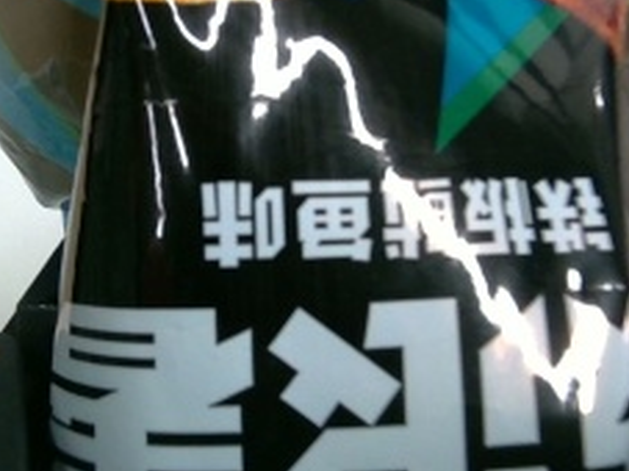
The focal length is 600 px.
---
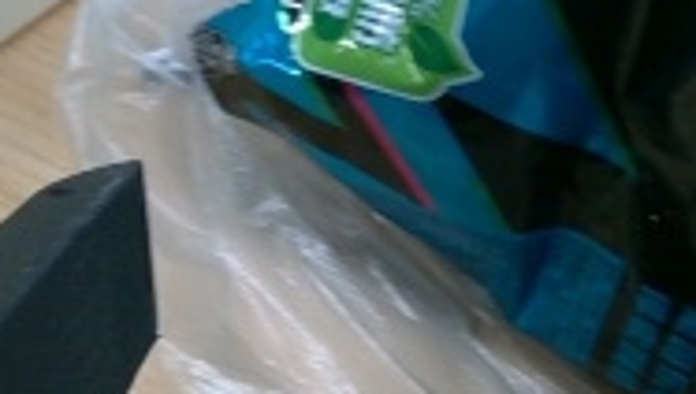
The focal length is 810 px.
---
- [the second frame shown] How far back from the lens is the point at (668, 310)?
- Around 15.7 cm
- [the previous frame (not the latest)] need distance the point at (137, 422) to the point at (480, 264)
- Around 3.8 cm
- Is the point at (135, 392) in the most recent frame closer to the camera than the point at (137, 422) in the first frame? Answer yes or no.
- No
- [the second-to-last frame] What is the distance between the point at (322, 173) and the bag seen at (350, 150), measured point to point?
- Around 0.4 cm
